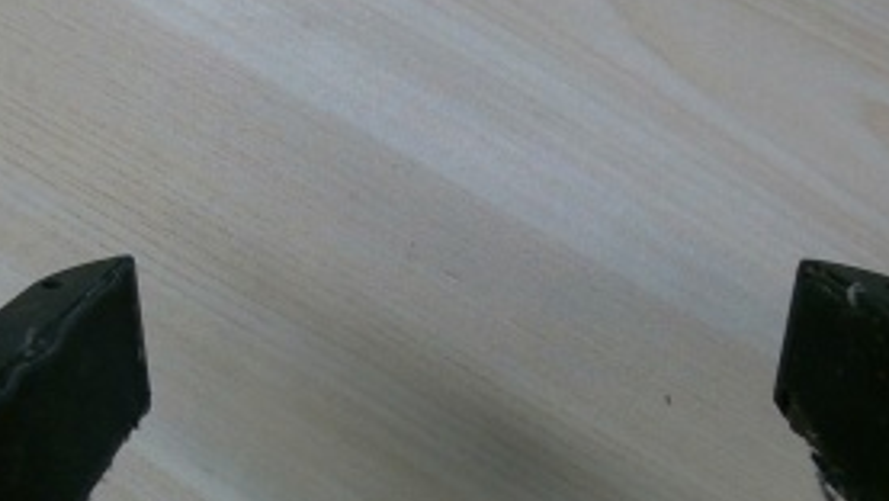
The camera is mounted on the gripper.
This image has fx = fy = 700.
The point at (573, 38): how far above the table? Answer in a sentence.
Relative to the table, the height of the point at (573, 38) is 0.0 inches.
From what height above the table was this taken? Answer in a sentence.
The camera is 5.7 inches above the table.
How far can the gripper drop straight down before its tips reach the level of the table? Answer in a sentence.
The tool tip's height over the table is 1.4 inches.
